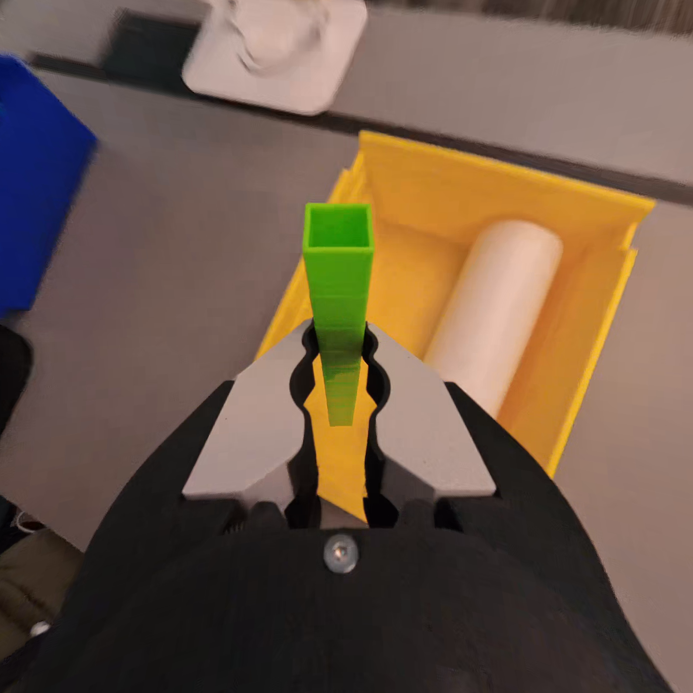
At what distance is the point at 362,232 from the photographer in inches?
3.58

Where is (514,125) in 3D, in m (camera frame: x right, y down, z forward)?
(0.184, -0.241, 0.324)

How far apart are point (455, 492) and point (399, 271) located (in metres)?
0.28

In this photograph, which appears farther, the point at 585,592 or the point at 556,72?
the point at 556,72

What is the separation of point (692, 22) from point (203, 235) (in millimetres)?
1742

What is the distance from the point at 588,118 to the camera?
311 mm

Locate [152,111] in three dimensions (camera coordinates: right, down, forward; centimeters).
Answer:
(-27.3, -33.1, 41.9)

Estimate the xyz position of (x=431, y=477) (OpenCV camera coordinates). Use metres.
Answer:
(0.019, 0.029, 0.066)

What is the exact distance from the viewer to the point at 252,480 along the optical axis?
6.5 centimetres

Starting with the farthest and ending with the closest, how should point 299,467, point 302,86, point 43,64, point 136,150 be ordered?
point 43,64
point 136,150
point 302,86
point 299,467

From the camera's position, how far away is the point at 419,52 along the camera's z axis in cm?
35.7

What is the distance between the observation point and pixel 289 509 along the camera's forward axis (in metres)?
0.29

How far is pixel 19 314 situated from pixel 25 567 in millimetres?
329

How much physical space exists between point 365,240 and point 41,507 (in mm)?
524

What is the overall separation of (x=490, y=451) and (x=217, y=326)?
0.34 m

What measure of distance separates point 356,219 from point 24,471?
537 mm

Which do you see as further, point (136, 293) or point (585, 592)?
point (136, 293)

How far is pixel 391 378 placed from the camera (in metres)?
0.10

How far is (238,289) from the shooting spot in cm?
35.7

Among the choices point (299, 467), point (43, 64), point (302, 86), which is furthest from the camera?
point (43, 64)

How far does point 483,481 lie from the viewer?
6.5 cm

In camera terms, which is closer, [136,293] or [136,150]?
[136,293]

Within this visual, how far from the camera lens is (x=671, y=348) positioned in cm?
27.1
